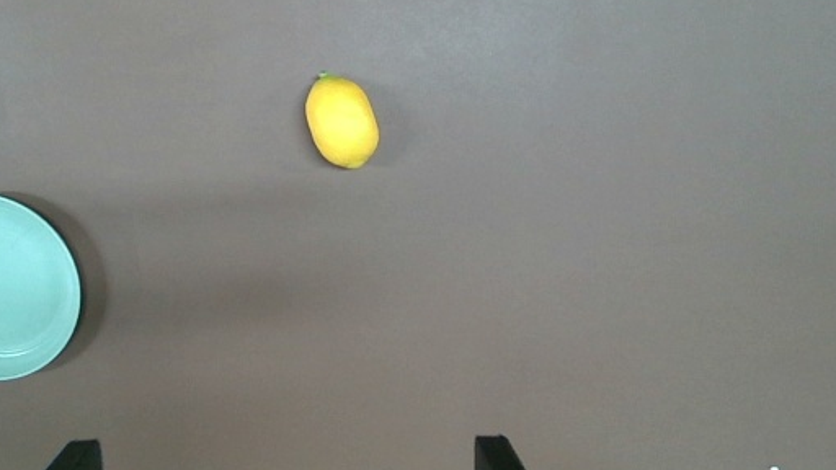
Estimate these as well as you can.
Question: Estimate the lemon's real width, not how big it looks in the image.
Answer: 57 millimeters

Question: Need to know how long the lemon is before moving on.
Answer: 88 millimeters

